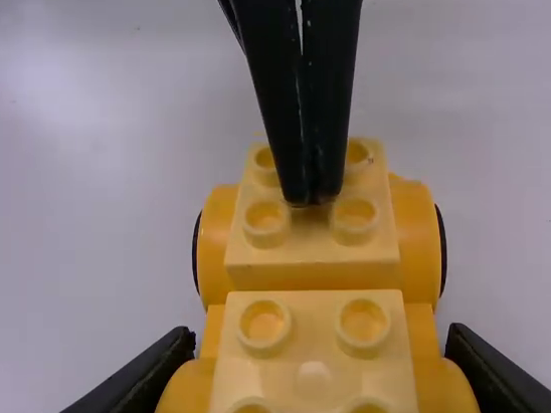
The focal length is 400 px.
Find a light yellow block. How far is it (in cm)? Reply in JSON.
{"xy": [315, 365], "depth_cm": 6.3}
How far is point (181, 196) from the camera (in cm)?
14.1
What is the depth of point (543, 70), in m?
0.182
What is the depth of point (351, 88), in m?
0.062
